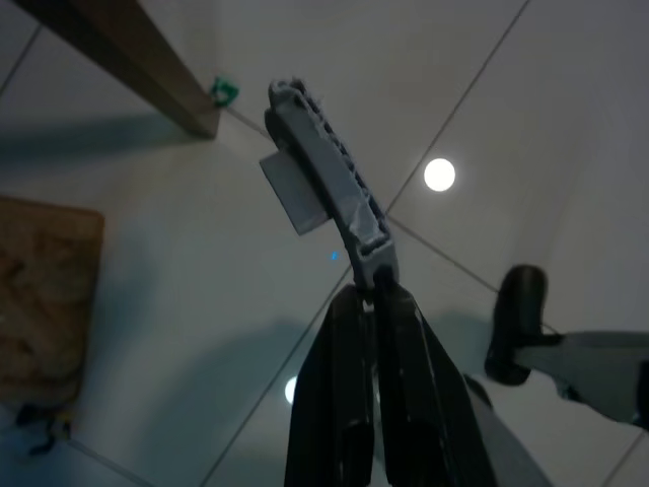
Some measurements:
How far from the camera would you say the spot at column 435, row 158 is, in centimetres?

65.8 centimetres

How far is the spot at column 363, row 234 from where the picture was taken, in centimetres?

10.1 centimetres

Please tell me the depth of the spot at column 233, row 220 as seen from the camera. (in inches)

25.4 inches

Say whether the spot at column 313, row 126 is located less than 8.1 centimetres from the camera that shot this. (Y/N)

N

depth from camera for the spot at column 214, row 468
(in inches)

26.6 inches

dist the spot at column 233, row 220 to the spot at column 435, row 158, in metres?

0.333 metres

